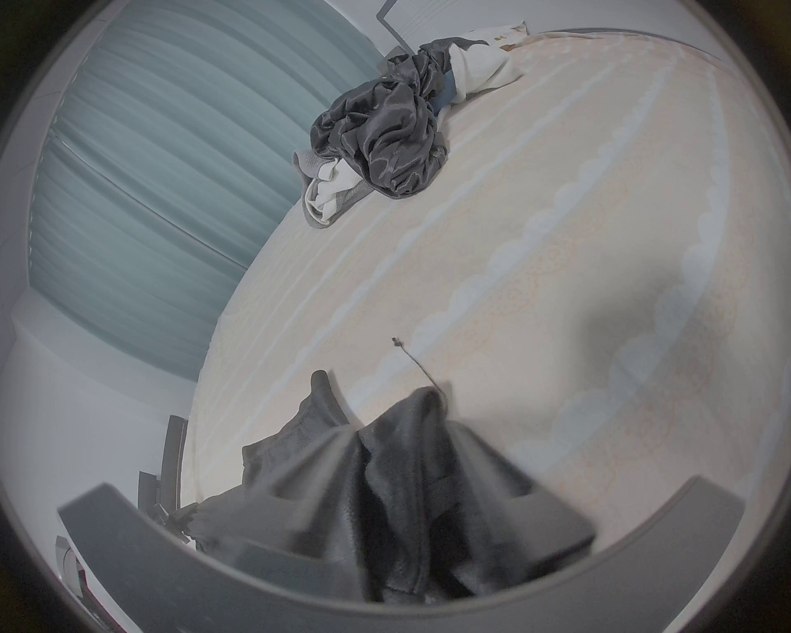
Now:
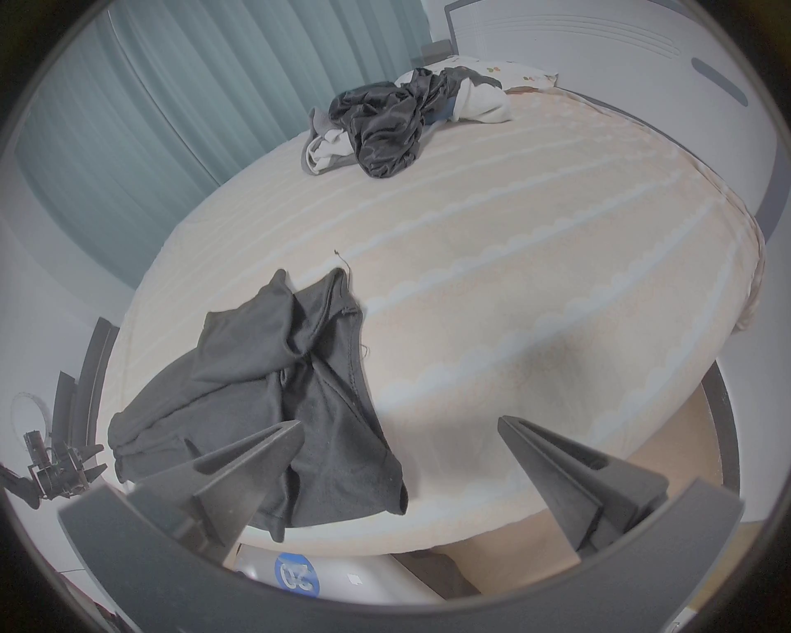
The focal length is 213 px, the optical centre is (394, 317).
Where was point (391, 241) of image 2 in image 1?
[498, 295]
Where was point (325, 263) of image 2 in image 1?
[382, 367]
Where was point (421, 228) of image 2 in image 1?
[542, 250]
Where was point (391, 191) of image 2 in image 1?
[442, 204]
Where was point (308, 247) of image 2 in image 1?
[348, 338]
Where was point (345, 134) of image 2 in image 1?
[341, 162]
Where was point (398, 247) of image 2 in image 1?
[522, 306]
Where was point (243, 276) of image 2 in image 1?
[276, 391]
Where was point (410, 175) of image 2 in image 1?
[456, 172]
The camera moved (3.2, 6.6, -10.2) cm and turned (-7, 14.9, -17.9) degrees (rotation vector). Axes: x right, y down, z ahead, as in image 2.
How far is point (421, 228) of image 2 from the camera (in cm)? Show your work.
In image 1: (542, 250)
Lens distortion: too large to triangulate
Depth by eye ~ 20.9 cm
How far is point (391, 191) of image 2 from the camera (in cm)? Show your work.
In image 1: (442, 204)
Lens distortion: too large to triangulate
Depth by eye ~ 26.0 cm
